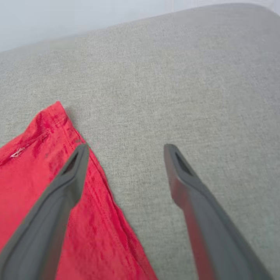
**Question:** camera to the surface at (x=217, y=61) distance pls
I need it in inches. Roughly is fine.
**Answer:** I'd estimate 11 inches.

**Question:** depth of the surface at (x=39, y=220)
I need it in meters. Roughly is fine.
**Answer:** It's 0.06 meters away.

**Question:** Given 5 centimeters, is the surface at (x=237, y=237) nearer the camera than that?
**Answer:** no

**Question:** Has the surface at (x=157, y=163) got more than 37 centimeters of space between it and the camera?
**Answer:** no

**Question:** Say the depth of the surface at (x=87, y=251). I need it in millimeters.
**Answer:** Its depth is about 162 millimeters.

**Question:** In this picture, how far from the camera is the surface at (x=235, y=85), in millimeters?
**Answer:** Close to 243 millimeters.

